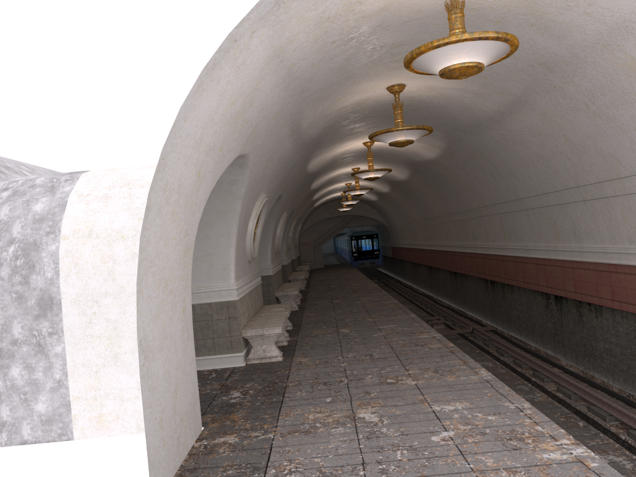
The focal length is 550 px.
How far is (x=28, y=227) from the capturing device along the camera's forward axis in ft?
18.4

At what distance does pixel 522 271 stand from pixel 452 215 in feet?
17.2

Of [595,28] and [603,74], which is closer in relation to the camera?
[595,28]

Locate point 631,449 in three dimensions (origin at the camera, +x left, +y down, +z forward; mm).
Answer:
(-3722, 2505, 6543)

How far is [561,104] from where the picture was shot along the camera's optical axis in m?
7.39

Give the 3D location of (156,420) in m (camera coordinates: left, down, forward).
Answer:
(1.18, 1.33, 4.04)

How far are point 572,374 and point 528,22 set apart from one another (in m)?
6.21

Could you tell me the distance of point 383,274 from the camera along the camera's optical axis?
3787 cm

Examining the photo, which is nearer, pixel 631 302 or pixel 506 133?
pixel 631 302

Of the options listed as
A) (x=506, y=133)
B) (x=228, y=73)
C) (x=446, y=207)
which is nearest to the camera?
(x=228, y=73)

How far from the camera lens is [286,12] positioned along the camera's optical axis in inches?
169

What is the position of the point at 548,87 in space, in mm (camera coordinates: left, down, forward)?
(-3019, -1984, 7225)

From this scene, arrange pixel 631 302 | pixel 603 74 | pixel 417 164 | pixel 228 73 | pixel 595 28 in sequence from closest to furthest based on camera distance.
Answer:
pixel 228 73 < pixel 595 28 < pixel 603 74 < pixel 631 302 < pixel 417 164

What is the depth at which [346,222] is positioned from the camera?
35124 mm

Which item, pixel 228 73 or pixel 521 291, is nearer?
pixel 228 73

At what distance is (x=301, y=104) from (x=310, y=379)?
3554 millimetres

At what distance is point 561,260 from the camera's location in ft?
32.4

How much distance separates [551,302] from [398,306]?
11.5 ft

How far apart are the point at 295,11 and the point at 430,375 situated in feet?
14.2

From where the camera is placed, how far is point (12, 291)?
5.44 metres

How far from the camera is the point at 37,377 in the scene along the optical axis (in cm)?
542

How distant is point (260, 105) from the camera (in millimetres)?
5788

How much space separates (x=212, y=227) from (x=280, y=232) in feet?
23.8
